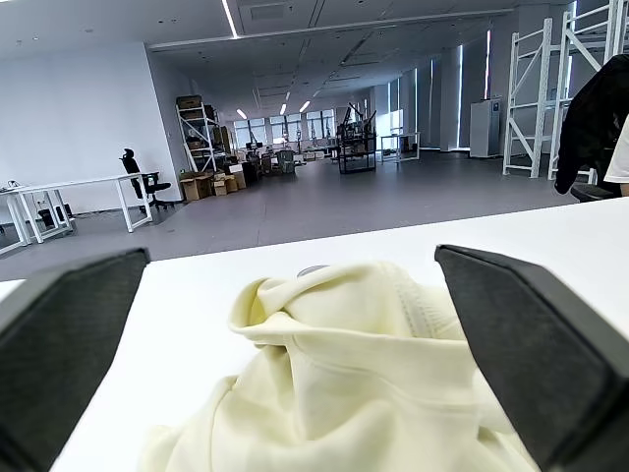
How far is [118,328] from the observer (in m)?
0.080

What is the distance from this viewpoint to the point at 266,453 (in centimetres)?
12.6

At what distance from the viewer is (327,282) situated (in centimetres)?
15.2

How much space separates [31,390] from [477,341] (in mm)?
95

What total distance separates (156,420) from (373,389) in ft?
0.518

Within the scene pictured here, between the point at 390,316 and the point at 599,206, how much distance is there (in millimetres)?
669

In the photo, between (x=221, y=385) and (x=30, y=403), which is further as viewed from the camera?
(x=221, y=385)

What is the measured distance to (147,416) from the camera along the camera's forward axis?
0.203m

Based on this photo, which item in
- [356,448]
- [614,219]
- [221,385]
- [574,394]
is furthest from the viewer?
[614,219]

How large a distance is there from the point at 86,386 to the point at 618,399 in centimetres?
9.7

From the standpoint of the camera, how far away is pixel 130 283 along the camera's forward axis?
8.5cm

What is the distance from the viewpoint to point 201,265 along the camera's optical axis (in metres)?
0.482

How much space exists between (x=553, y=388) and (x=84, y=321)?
0.307 ft

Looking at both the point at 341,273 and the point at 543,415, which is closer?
the point at 543,415

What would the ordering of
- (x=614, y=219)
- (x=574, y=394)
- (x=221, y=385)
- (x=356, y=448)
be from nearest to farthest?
1. (x=574, y=394)
2. (x=356, y=448)
3. (x=221, y=385)
4. (x=614, y=219)

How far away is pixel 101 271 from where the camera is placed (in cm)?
7.2

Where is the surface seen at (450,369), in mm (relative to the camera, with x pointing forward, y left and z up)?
(120, -55, -48)

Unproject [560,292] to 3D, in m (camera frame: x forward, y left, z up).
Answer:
(0.056, -0.047, -0.008)

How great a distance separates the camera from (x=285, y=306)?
16.1cm

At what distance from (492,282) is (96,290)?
9.3cm

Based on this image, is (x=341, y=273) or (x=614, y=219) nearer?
(x=341, y=273)

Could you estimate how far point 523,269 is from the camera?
63mm

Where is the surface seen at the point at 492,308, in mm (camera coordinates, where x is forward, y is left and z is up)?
(70, -42, -14)
